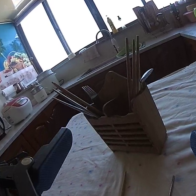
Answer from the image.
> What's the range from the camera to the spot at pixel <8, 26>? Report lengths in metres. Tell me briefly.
Maybe 2.062 meters.
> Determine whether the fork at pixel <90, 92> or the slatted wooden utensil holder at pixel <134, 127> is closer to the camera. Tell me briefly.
The slatted wooden utensil holder is nearer the lens.
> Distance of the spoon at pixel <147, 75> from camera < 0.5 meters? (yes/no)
Yes
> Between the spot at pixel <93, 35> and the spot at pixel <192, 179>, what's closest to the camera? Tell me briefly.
The spot at pixel <192, 179> is in front.
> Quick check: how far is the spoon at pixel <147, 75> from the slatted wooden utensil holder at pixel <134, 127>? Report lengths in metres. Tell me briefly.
About 0.100 meters, straight-line.
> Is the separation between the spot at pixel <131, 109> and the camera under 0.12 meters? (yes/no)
No
